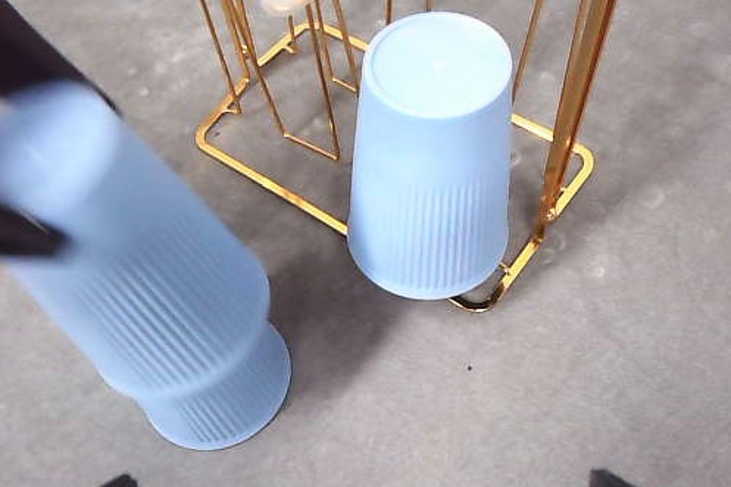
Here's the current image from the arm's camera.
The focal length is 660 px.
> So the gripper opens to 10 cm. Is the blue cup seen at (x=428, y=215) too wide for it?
no
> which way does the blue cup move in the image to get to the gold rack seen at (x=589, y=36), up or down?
up
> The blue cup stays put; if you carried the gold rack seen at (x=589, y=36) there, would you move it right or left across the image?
left
